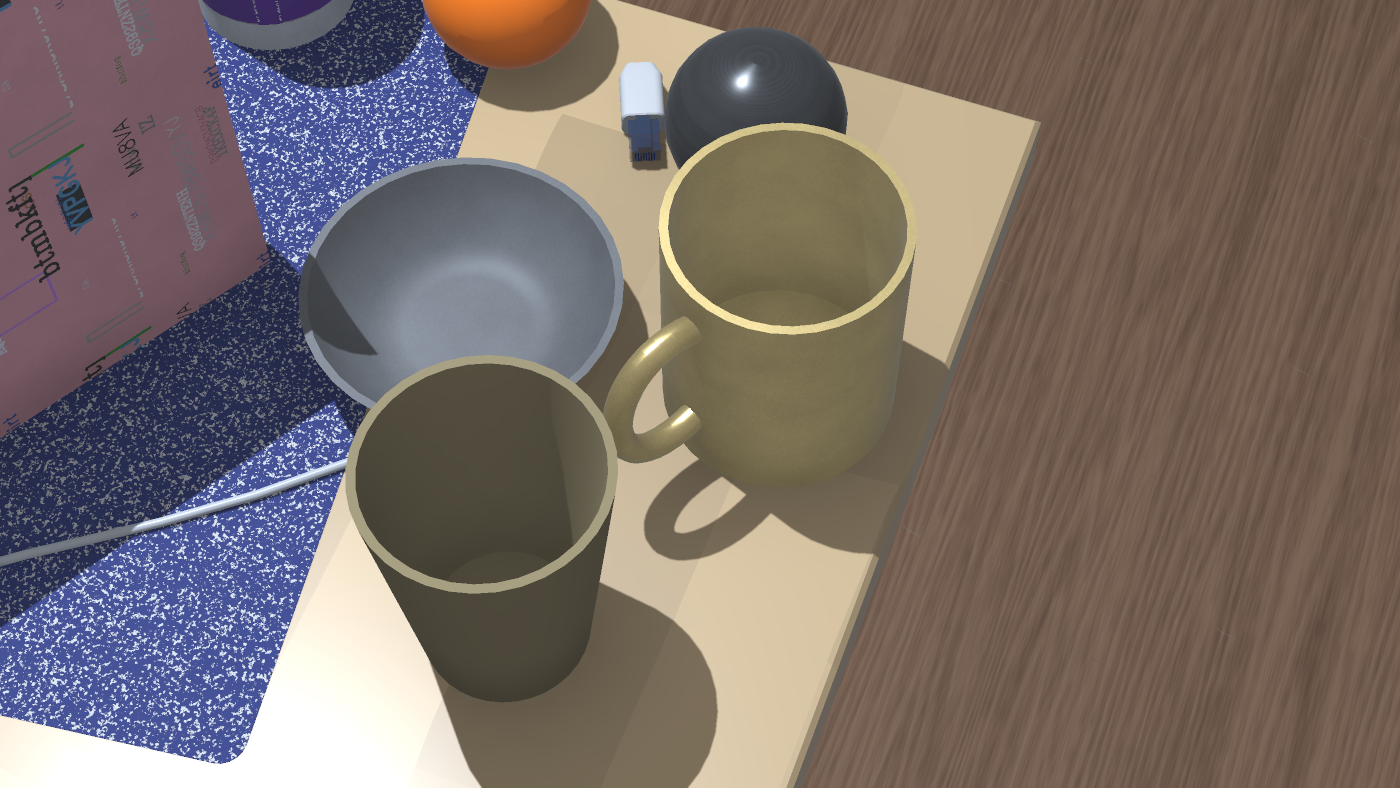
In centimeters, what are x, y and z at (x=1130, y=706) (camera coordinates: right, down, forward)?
(33.0, 23.9, 179.3)

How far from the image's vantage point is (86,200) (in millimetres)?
763

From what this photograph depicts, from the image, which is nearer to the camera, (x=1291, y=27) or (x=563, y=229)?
(x=563, y=229)

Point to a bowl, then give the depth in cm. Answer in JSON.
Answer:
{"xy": [459, 275], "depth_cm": 85.1}

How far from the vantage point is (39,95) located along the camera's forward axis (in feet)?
2.343

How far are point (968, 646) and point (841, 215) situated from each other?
1.064 metres

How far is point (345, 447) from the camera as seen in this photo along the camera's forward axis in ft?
2.686

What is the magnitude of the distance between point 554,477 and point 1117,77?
145.7cm

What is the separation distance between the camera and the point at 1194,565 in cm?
185.5

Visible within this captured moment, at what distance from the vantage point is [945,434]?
1917mm

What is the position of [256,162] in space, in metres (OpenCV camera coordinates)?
(-0.167, -0.087, 0.882)

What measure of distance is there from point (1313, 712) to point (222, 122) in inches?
48.57

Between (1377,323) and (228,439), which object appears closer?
(228,439)

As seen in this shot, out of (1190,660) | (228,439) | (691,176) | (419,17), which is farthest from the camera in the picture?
(1190,660)

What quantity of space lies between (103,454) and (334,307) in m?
0.095

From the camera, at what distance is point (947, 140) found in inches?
34.97

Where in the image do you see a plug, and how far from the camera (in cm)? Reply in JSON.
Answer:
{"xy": [642, 109], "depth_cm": 88.0}

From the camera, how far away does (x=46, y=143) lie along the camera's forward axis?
0.731 meters

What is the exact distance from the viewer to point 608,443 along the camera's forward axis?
698mm
